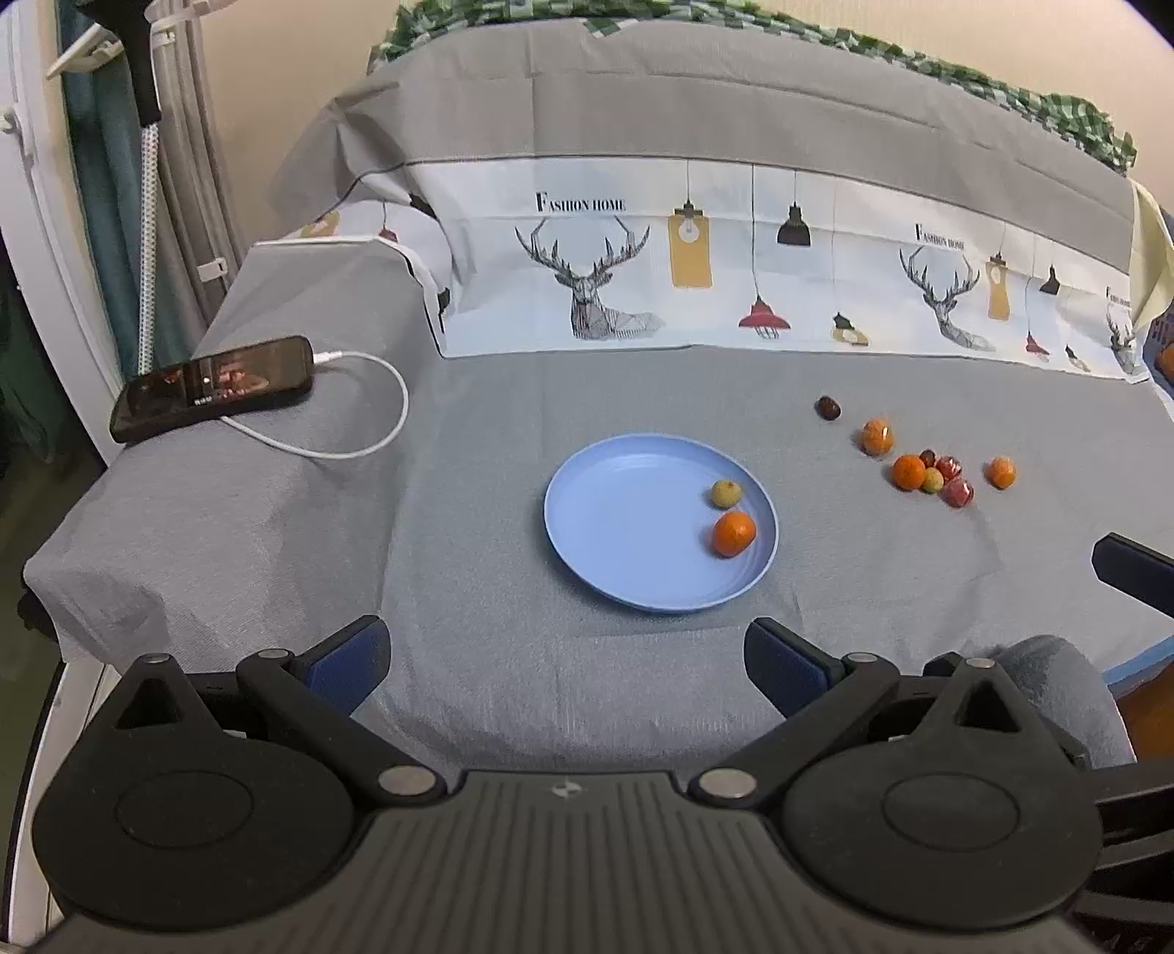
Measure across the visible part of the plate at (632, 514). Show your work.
Actual size ~ 19.7 cm
Edges: (544, 523), (778, 523)
Size in the image = 778 - 544 = 234 px
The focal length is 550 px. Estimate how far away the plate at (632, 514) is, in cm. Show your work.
Depth = focal length * actual size / size in the image = 550 * 19.7 / 234 = 46.3 cm
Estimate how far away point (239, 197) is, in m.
0.818
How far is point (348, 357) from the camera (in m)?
0.398
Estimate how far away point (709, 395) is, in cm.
60.4
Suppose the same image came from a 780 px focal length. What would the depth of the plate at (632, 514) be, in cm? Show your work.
Depth = focal length * actual size / size in the image = 780 * 19.7 / 234 = 65.7 cm
